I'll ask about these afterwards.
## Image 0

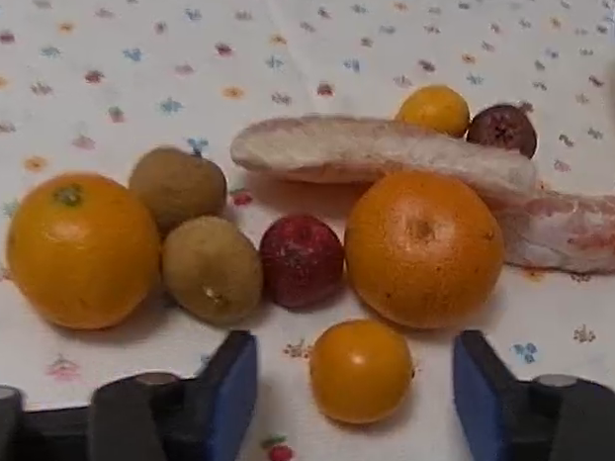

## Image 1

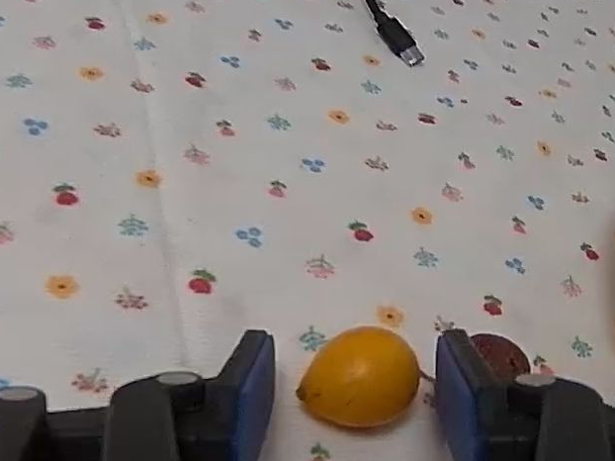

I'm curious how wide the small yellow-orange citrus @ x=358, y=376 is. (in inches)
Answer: Approximately 1.0 inches.
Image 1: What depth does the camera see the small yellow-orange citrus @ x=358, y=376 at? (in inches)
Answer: Its depth is about 6.5 inches.
